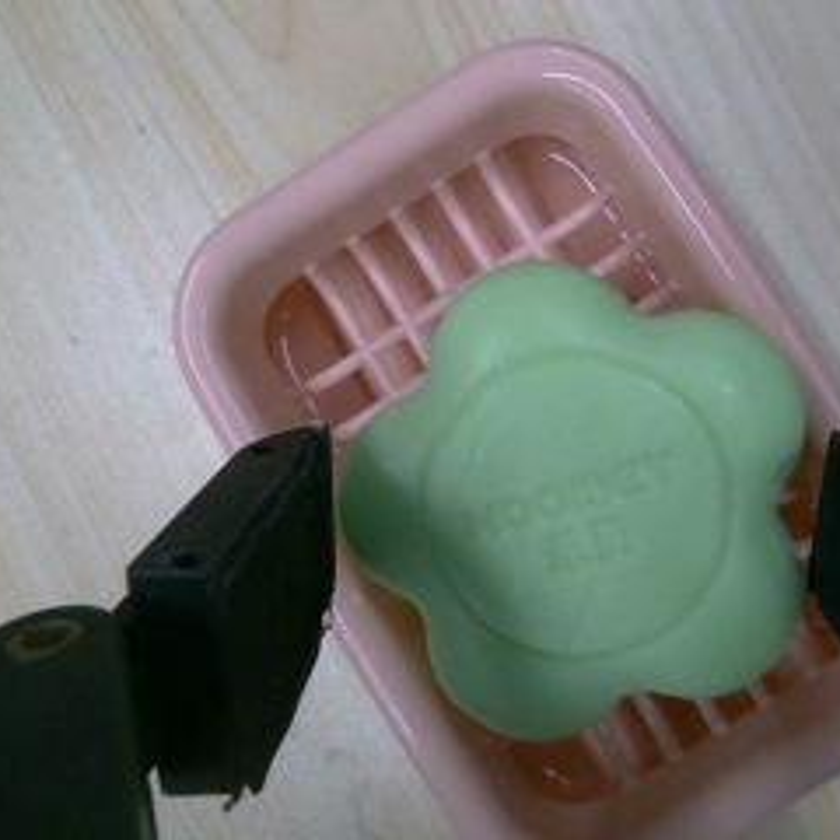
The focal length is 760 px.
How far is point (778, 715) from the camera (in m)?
0.121
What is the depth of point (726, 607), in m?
0.096
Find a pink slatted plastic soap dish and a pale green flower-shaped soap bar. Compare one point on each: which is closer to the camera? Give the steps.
Pink slatted plastic soap dish: at (267, 295), depth ≈ 12.6 cm
Pale green flower-shaped soap bar: at (582, 491), depth ≈ 9.6 cm
Depths: 9.6 < 12.6
Answer: pale green flower-shaped soap bar
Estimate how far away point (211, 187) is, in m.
0.155
